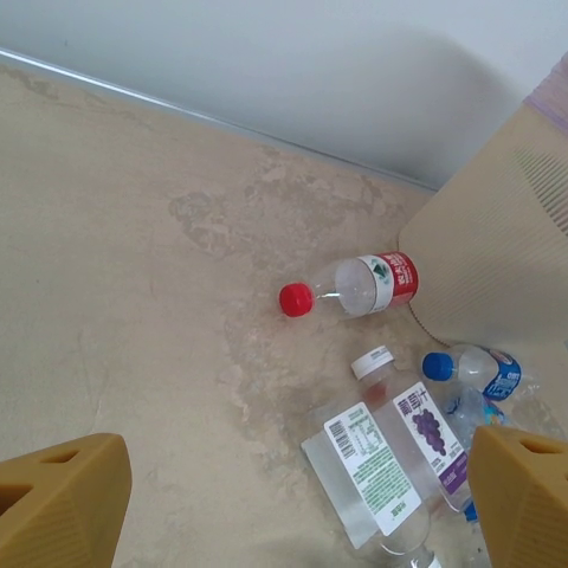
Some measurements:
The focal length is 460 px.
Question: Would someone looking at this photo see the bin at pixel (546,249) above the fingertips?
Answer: yes

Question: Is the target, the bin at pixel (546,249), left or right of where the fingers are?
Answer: right

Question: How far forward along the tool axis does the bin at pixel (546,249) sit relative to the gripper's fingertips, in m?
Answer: 0.349

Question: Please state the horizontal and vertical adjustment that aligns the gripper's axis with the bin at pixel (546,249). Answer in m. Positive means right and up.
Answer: 0.246, -0.097

